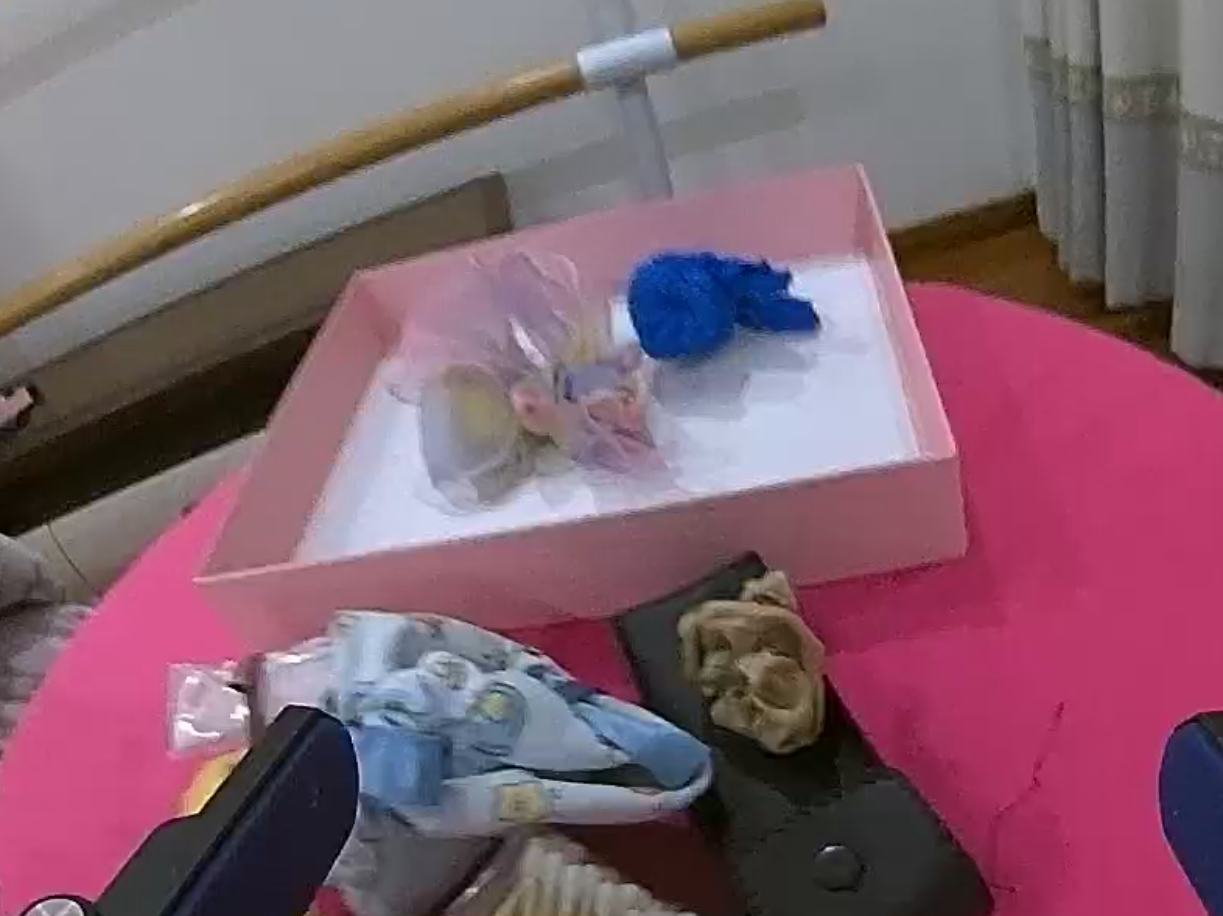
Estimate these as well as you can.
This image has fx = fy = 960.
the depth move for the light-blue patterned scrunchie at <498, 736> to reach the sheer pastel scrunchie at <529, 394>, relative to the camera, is farther
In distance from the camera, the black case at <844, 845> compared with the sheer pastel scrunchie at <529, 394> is closer.
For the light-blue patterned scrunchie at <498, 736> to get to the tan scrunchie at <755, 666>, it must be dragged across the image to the right.
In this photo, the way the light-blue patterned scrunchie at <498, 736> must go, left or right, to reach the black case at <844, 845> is right.
